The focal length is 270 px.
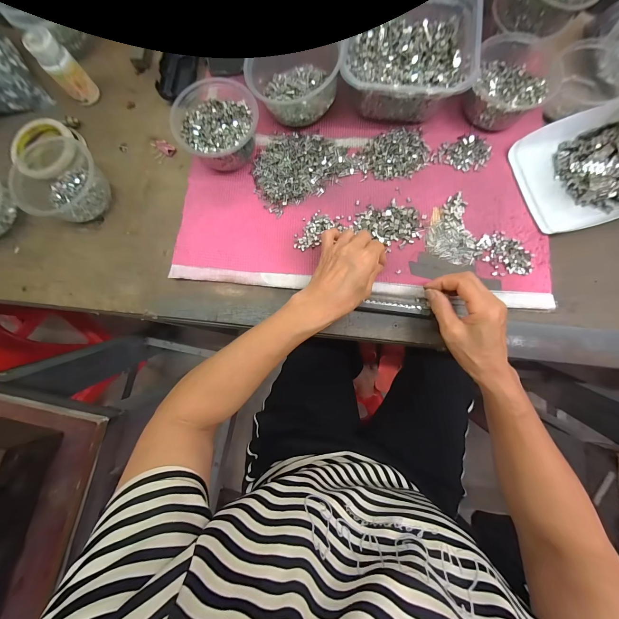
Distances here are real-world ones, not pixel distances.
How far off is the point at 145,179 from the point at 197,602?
49.9 centimetres

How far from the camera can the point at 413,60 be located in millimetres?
398

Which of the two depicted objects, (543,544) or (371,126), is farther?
(371,126)

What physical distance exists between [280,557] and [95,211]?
493 millimetres

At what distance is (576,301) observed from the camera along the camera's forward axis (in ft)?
1.186

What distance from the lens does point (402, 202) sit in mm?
387

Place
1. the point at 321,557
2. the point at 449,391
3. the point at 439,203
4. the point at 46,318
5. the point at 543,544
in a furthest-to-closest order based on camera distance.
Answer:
the point at 46,318, the point at 449,391, the point at 439,203, the point at 543,544, the point at 321,557

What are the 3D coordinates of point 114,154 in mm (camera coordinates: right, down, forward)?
(-313, -248, 427)

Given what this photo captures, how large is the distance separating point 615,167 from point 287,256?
45.6cm

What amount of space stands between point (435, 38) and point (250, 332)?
489mm

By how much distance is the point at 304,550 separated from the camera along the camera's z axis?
0.203 meters

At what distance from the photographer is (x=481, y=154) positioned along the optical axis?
38.5 centimetres

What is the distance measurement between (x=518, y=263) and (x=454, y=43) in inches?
12.50

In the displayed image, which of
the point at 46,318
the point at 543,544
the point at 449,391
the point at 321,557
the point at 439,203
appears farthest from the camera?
the point at 46,318

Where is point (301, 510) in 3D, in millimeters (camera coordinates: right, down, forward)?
(-7, 178, 235)

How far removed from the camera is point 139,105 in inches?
17.37

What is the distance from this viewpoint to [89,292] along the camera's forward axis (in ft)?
1.295

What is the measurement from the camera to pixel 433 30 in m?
0.382

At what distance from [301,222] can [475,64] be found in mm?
290

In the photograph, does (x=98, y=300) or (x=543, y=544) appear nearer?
(x=543, y=544)

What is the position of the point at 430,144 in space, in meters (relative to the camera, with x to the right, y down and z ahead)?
(0.182, -0.248, 0.399)

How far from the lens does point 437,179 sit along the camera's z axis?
389 mm
